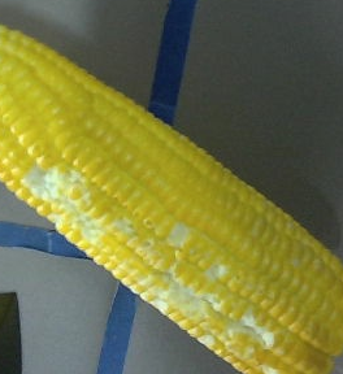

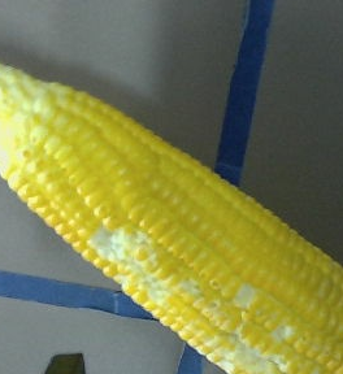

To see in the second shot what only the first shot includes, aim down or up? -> down
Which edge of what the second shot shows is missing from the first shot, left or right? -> left
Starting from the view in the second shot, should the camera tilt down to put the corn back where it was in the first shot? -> yes
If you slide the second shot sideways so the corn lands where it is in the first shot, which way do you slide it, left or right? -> left
